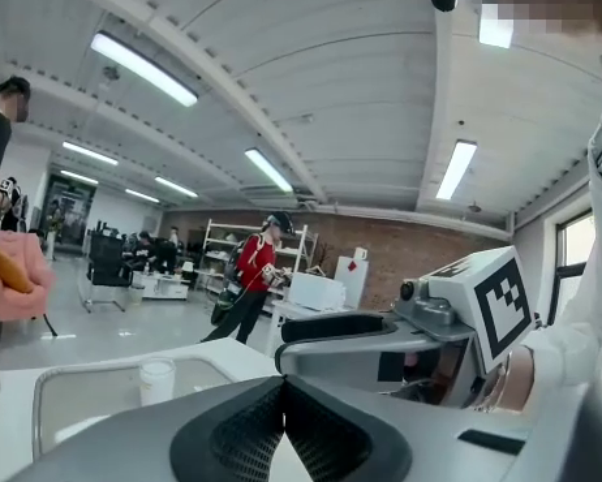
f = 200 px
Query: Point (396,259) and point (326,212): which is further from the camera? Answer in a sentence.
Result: Given point (396,259) and point (326,212), the farther one from the lens is point (326,212).
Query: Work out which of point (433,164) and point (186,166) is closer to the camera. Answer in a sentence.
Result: Checking point (433,164) against point (186,166), the one with less depth is point (433,164).
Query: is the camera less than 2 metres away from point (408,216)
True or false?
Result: False.
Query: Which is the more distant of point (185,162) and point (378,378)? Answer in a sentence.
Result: Seen from the camera, of point (185,162) and point (378,378) the further one is point (185,162).
